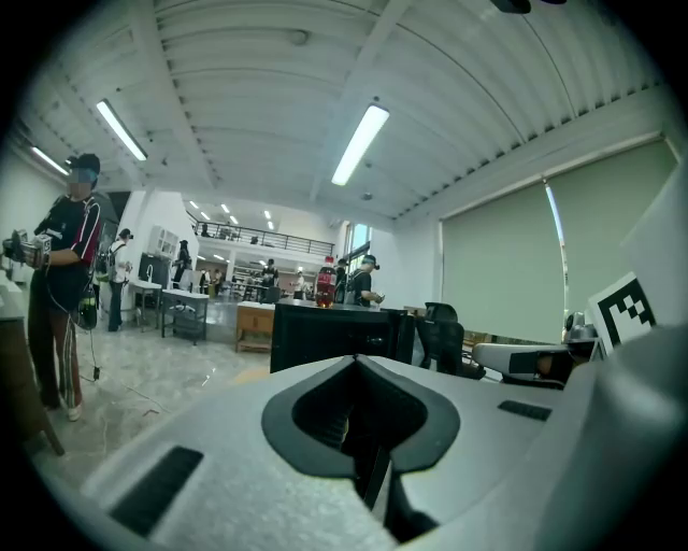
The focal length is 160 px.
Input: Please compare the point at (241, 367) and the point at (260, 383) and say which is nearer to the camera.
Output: the point at (260, 383)
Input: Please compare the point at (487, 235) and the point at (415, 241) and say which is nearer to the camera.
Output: the point at (487, 235)
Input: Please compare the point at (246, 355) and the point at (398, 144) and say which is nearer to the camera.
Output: the point at (398, 144)
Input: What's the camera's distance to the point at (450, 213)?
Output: 2.29 m
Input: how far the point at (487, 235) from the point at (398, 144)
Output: 1.71 m
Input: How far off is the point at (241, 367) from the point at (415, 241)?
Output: 3.42 m
